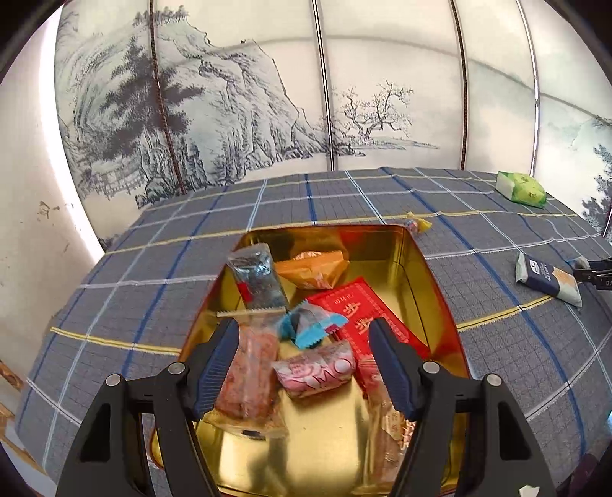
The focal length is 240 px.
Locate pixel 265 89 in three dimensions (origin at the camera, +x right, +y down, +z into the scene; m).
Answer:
(-0.112, -0.492, 0.543)

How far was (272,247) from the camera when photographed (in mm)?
260

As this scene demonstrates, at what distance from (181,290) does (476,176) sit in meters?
0.783

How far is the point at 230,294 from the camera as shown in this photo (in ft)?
0.692

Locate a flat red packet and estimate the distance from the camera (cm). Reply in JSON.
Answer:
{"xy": [363, 314], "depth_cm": 19.0}

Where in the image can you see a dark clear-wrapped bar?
(258, 279)

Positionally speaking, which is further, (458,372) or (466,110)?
(466,110)

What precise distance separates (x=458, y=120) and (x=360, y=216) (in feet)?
2.132

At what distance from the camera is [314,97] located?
57.5 cm

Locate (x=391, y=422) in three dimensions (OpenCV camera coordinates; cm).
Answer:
(5.0, 9.4, 10.5)

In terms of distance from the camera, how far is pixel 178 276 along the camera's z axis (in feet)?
0.929

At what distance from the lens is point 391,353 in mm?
81

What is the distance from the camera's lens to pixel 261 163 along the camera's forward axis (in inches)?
26.64

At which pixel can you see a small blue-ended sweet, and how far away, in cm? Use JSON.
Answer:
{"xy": [310, 325], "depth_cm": 17.0}

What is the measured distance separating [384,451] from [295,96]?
29.78 inches

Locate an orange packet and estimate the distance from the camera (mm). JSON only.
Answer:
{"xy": [314, 270], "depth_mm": 222}

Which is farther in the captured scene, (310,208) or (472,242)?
(310,208)

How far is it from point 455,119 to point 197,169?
0.886 metres

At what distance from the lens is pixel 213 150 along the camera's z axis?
0.626 meters

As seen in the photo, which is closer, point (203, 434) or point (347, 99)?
point (203, 434)

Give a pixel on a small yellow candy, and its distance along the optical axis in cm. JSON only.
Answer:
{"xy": [417, 224], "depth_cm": 29.3}

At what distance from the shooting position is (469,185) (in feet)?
1.533

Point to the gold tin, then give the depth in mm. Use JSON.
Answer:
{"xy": [440, 302], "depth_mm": 148}
